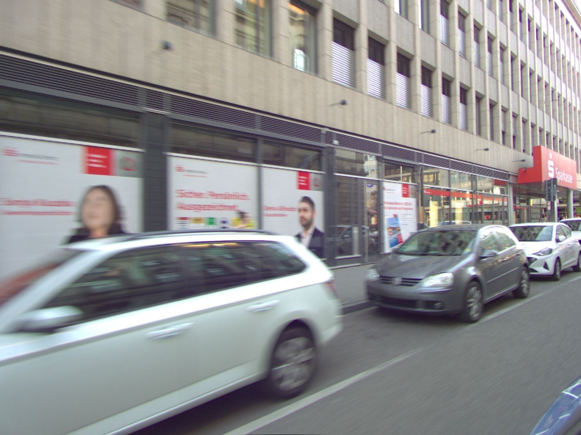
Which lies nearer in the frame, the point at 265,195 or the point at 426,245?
the point at 426,245

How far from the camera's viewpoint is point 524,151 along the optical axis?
71.1 ft

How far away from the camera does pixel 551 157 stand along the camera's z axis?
69.7 feet

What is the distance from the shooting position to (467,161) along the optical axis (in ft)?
54.1

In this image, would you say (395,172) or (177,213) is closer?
(177,213)

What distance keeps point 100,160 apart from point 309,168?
531 centimetres

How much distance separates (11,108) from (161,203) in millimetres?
3308

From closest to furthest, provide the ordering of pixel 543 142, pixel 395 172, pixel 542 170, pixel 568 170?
pixel 395 172
pixel 542 170
pixel 568 170
pixel 543 142

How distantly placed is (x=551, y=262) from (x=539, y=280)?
0.55m

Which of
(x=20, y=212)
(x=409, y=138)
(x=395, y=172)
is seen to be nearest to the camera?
(x=20, y=212)

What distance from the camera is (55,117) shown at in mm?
7444

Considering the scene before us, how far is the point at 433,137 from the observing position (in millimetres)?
14455

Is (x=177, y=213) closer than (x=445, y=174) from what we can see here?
Yes

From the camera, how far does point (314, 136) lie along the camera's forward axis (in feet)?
33.1

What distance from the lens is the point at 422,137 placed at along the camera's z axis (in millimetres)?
13866

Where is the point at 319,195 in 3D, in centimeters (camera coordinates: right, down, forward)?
(82, -59, 1022)

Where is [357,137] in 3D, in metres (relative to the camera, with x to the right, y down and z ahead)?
(2.10, -2.45, 11.38)

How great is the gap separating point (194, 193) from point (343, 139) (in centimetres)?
521

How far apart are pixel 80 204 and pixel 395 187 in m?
9.87

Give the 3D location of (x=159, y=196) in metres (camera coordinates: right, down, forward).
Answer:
(-2.62, -0.41, 7.16)

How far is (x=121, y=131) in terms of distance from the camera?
8.55m

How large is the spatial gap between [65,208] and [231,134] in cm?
420

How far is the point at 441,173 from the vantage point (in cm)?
1628
